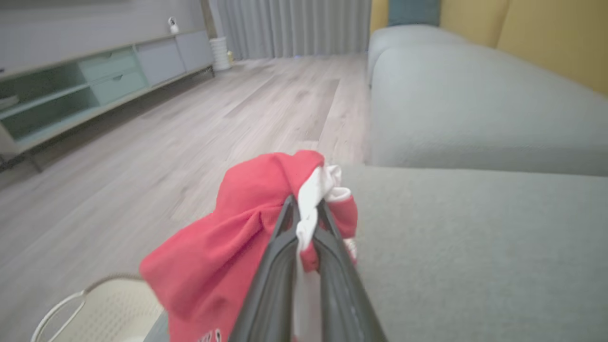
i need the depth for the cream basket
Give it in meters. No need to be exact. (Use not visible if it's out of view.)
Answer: Around 0.5 m.
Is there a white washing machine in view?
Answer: No.
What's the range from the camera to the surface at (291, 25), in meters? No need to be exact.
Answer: Around 3.1 m.
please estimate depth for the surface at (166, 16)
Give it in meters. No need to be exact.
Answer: Around 2.3 m.
